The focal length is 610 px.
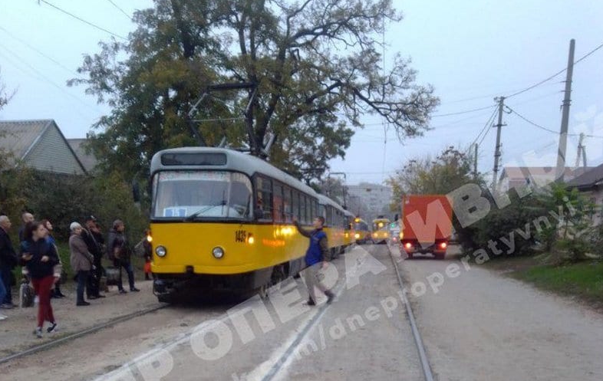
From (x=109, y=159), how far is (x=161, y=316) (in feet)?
60.4

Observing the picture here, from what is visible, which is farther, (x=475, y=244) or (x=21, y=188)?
(x=475, y=244)

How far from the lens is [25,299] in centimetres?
1195

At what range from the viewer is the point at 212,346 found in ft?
29.7

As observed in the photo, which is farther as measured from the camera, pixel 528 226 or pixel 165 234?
pixel 528 226

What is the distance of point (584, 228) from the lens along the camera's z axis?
19.0 metres

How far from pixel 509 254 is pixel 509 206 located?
220 centimetres

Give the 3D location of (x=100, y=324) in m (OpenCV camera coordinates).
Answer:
(-3.50, 2.33, 10.62)

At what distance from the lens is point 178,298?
14.1 metres

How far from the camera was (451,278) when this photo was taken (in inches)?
800

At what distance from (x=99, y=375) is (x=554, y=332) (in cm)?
745

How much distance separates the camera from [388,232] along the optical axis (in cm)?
6214

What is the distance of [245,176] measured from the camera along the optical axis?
41.0 feet

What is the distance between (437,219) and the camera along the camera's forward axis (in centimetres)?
2975

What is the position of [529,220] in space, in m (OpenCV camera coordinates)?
(9.48, 1.24, 25.42)

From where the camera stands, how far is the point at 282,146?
3562cm

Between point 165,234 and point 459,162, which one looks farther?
point 459,162

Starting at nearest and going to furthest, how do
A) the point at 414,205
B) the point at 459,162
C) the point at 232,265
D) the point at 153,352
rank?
the point at 153,352 → the point at 232,265 → the point at 414,205 → the point at 459,162

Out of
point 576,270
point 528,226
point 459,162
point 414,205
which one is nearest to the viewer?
point 576,270

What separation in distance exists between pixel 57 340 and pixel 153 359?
202 centimetres

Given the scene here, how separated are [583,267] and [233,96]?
17044 mm

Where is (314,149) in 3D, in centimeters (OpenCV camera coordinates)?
(85, -272, 4090)

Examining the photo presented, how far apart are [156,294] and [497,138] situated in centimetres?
2728
